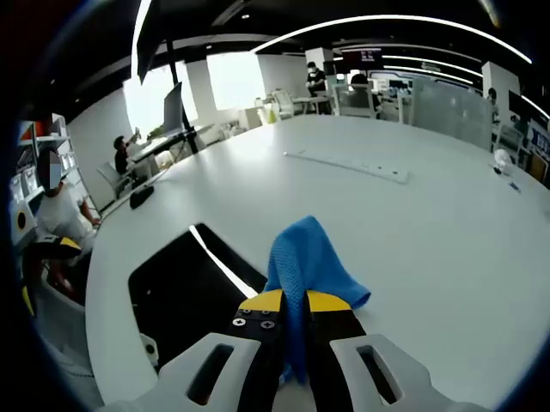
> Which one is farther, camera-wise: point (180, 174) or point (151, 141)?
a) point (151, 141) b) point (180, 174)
a) point (151, 141)
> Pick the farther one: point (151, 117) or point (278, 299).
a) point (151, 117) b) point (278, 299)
a) point (151, 117)
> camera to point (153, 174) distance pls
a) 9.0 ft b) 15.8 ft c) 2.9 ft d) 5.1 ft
d) 5.1 ft
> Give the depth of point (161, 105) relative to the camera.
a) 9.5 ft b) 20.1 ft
a) 9.5 ft
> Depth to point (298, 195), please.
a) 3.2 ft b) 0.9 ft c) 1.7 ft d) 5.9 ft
b) 0.9 ft
